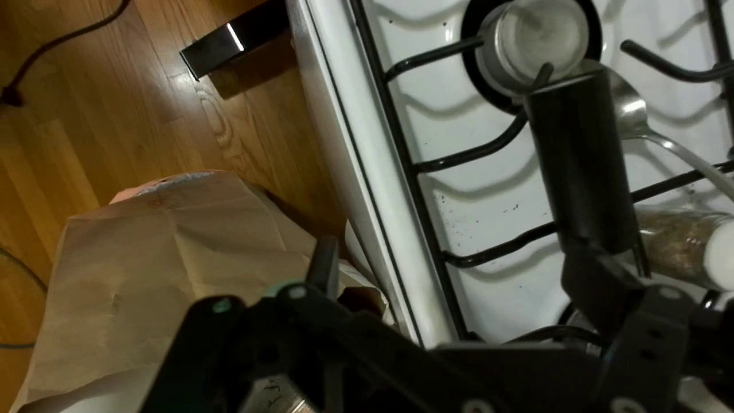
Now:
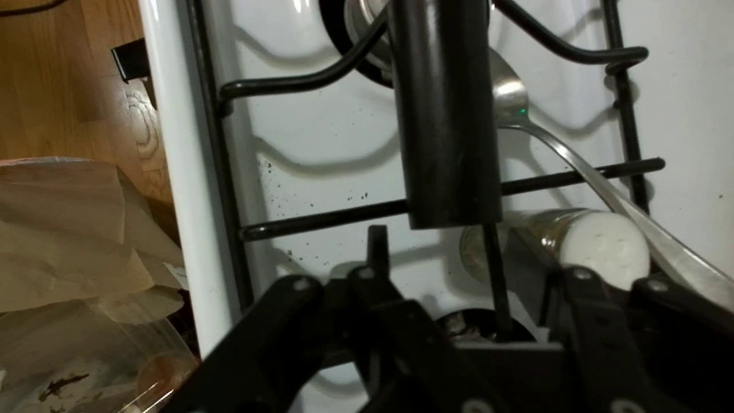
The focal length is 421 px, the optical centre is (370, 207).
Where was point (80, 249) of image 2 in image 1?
[271, 263]
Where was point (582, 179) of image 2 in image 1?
[703, 175]
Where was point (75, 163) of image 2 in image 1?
[206, 177]
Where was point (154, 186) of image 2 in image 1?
[237, 170]
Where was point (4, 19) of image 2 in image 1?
[78, 38]
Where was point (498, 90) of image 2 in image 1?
[622, 109]
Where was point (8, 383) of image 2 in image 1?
hidden
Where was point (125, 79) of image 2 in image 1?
[196, 78]
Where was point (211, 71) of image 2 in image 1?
[405, 143]
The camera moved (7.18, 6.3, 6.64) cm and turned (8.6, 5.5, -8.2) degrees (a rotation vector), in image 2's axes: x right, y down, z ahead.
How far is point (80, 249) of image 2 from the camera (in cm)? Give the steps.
Same point in image 1: (271, 263)
Lens distortion: small
Corrected for the turn = (271, 263) rotated by (-8.6, -5.5, 8.2) degrees = (211, 313)
Shift in x = 211 - 80 = 131 px
Pixels from centre = 211 - 370 = -159 px
Depth = (focal length * move right - pixels from centre * move ahead) / shift = (421 * 7.18 - (-159) * 6.64) / 131 = (3022.78 - (-1055.76)) / 131 = 4078.54 / 131 = 31.1 cm
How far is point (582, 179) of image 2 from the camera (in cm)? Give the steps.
Same point in image 1: (703, 175)
Lens distortion: small
Corrected for the turn = (703, 175) rotated by (-8.6, -5.5, 8.2) degrees = (641, 280)
Shift in y = 280 - 179 = 101 px
Pixels from centre = 280 - 207 = 73 px
Depth = (focal length * move down - pixels from centre * move ahead) / shift = (421 * 6.3 - 73 * 6.64) / 101 = (2652.3 - 484.72) / 101 = 2167.58 / 101 = 21.5 cm
